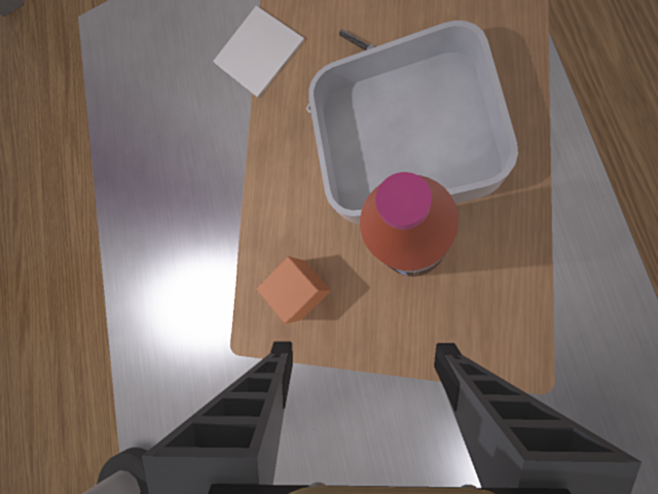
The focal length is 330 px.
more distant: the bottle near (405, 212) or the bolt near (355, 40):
the bolt
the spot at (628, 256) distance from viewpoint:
13 inches
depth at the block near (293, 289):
14 inches
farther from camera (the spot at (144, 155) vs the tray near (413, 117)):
the spot at (144, 155)
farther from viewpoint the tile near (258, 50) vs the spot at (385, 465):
the tile near (258, 50)
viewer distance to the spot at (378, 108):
16 inches
